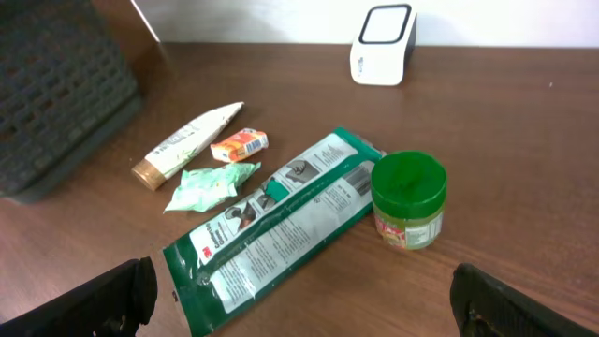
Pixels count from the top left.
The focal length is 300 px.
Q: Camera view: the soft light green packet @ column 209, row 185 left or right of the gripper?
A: Left
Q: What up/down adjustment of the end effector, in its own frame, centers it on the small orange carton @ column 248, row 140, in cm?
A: Down 8.1 centimeters
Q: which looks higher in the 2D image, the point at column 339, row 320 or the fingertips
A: The fingertips
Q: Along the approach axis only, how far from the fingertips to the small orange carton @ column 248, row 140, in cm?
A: 35.9 centimeters
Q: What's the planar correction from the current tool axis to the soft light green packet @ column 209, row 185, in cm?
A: Left 12.1 centimeters; down 12.2 centimeters
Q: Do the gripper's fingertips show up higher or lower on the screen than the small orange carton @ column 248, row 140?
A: Lower
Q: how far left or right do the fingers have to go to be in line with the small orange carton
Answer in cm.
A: Left 7.5 centimeters
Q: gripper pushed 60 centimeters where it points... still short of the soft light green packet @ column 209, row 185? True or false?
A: False
